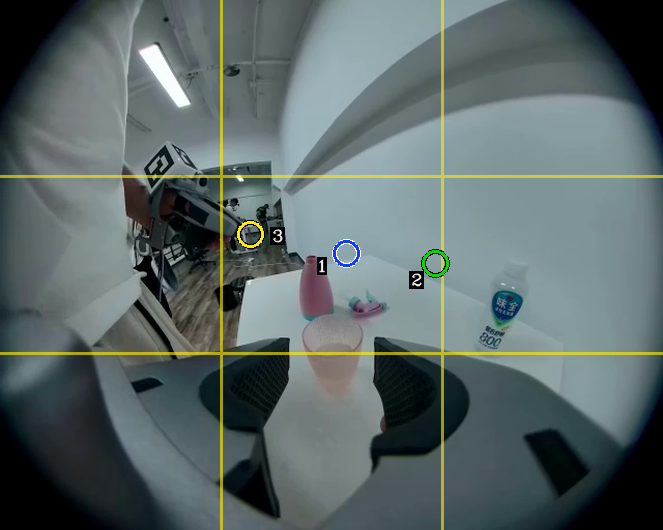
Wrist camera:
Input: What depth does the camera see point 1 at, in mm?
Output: The camera's distance to point 1 comes out to 1201 mm.
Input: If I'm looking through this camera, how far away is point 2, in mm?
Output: Along the camera's viewing axis, point 2 is 509 mm out.
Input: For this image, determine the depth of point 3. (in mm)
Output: In this image, the depth of point 3 is roughly 4646 mm.
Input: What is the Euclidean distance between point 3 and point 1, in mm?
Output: The distance of point 3 from point 1 is about 4420 mm.
